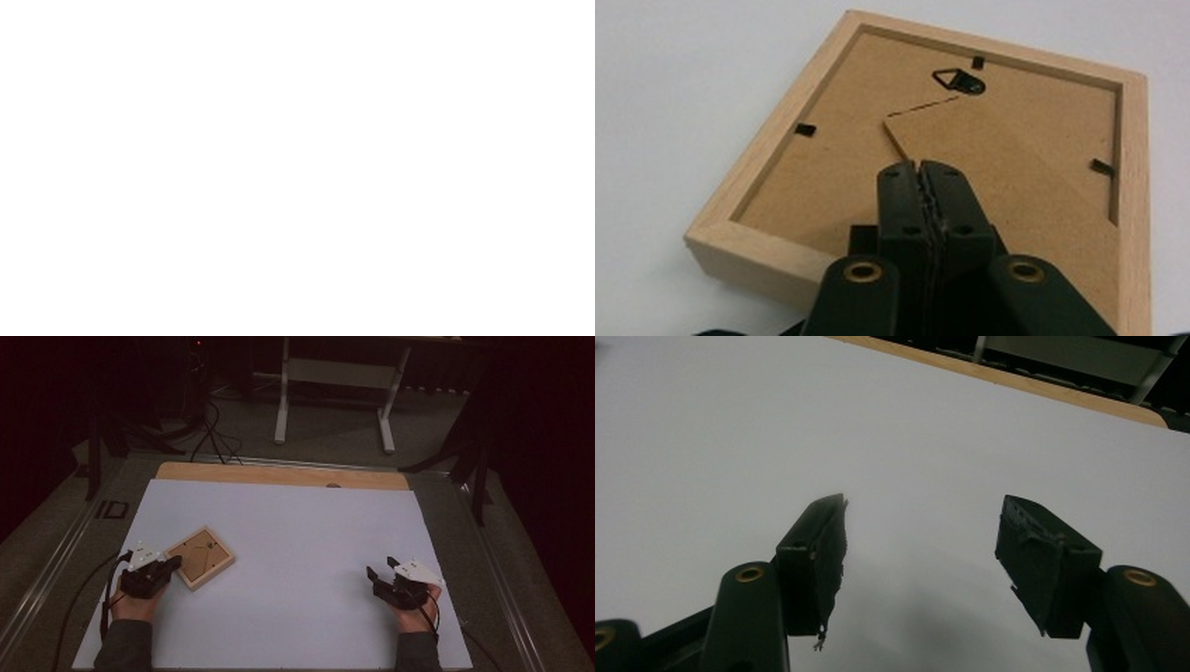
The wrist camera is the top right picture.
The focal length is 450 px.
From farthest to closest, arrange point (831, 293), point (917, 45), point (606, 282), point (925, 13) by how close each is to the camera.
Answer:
point (925, 13), point (917, 45), point (606, 282), point (831, 293)

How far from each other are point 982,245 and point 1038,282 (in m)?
0.010

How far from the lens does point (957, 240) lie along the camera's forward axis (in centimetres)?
7.4

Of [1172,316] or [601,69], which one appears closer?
[1172,316]

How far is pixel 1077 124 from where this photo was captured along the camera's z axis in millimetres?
164

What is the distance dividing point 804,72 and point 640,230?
3.21 inches

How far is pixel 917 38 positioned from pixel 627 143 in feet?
0.411

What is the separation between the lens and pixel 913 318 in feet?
0.253

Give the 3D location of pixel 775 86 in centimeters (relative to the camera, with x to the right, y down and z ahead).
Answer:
(-5.3, -3.7, 20.4)

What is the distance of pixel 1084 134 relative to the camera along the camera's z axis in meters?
0.161

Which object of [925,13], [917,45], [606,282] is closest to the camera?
[606,282]

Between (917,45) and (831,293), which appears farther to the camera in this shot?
(917,45)

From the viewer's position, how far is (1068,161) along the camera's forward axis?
15.3 cm

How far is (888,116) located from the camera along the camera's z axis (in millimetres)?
160

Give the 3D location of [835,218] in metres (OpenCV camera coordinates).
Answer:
(-0.017, 0.015, 0.133)

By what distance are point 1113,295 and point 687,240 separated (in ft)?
0.377

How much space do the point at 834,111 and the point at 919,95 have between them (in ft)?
0.107

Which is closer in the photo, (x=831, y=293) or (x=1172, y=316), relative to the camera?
(x=831, y=293)

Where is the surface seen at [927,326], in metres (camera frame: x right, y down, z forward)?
(0.006, 0.028, 0.078)

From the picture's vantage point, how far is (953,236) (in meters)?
0.074

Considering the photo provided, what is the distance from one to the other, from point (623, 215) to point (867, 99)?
0.320 feet

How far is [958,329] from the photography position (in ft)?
0.256

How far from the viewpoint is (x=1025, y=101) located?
171 millimetres
